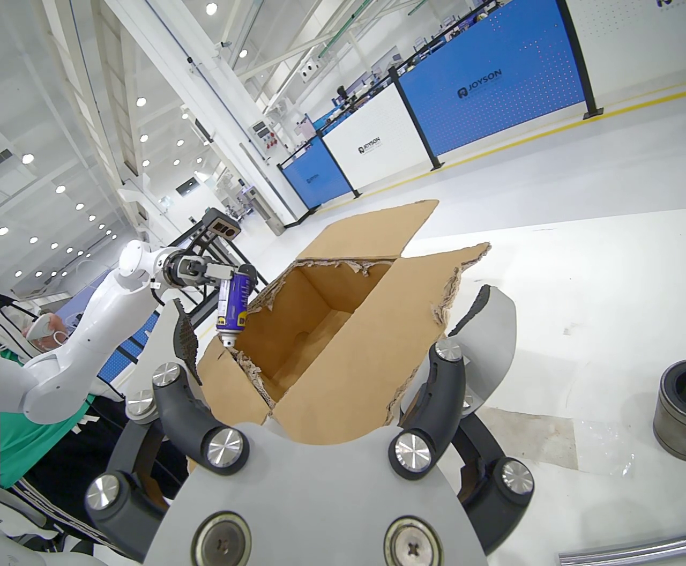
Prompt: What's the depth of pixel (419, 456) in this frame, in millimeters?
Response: It's roughly 57 millimeters from the lens.

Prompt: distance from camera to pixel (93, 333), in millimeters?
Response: I'd estimate 471 millimeters.

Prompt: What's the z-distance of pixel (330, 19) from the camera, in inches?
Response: Its depth is about 153.2 inches.

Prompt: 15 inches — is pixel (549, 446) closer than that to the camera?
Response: Yes.

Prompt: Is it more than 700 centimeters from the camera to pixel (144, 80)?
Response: No.

